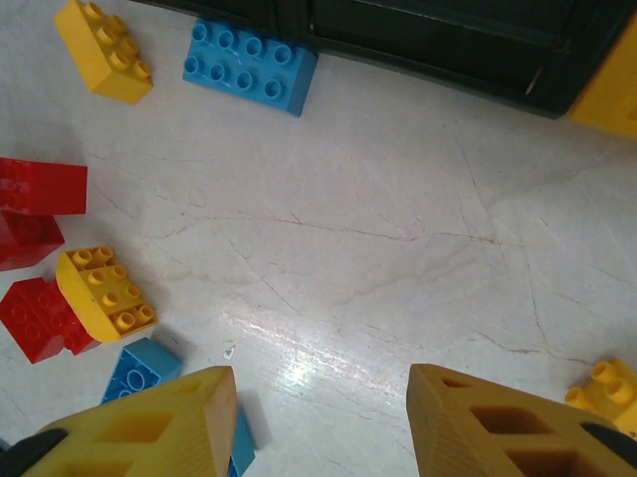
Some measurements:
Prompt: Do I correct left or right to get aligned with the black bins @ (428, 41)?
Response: Right.

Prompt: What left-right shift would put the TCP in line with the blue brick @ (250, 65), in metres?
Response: Left: 0.034 metres.

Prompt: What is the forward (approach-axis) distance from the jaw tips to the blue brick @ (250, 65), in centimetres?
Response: About 14.3 centimetres.

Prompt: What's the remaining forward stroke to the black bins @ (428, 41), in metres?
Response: About 0.097 metres.

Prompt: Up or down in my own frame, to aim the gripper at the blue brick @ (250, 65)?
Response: Up.

